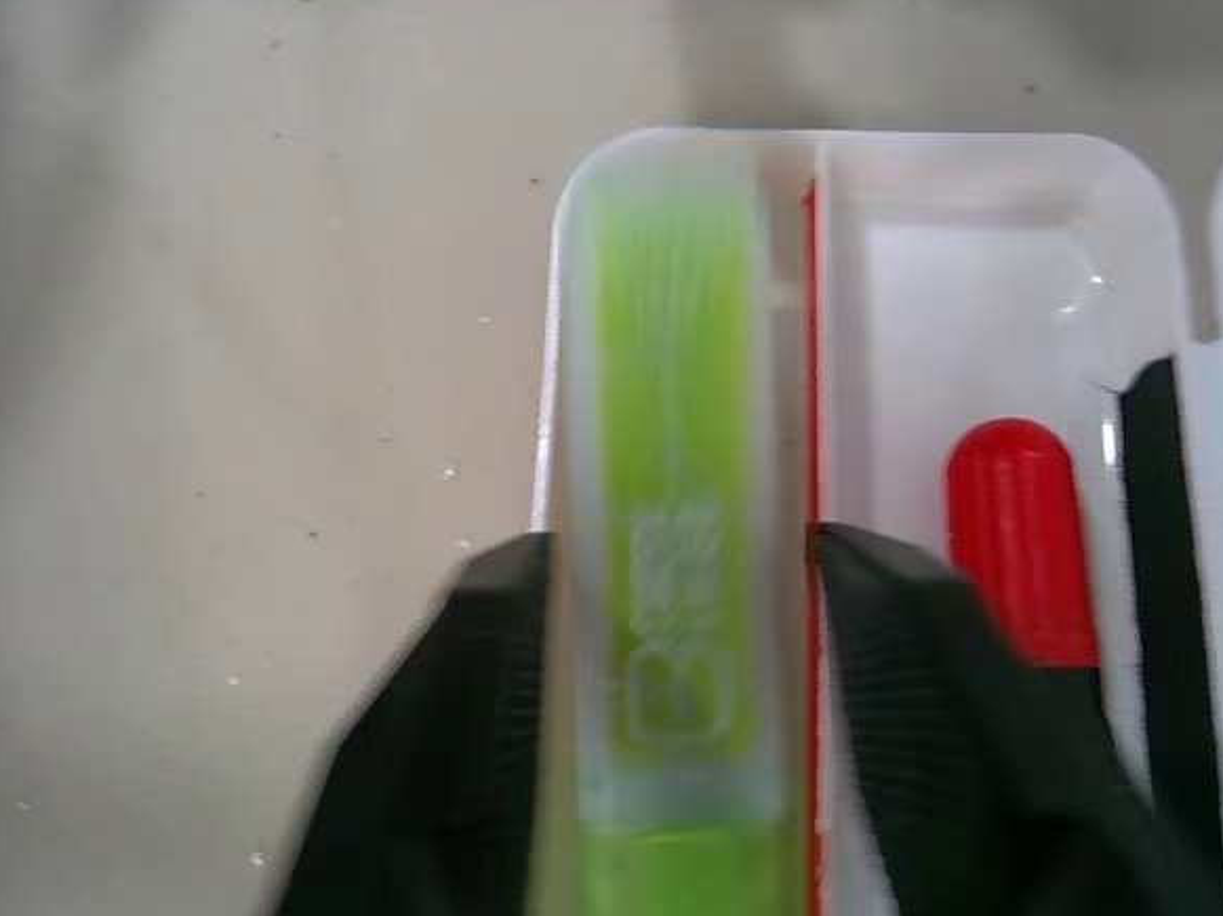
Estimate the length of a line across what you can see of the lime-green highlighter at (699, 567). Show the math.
Actual size ≈ 2.5 cm
Endpoints: (570, 572), (772, 565)
Size in the image = √((772 − 570)² + (572 − 565)²) = 202 px
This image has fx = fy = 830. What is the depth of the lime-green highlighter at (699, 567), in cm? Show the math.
Depth = focal length × actual size ÷ size in the image = 830 × 2.5 ÷ 202 = 10.3 cm
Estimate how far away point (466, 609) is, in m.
0.076
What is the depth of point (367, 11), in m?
0.161
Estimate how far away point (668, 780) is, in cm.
10.1
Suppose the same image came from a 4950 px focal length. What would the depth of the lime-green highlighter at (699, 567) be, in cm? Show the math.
Depth = focal length × actual size ÷ size in the image = 4950 × 2.5 ÷ 202 = 61.3 cm
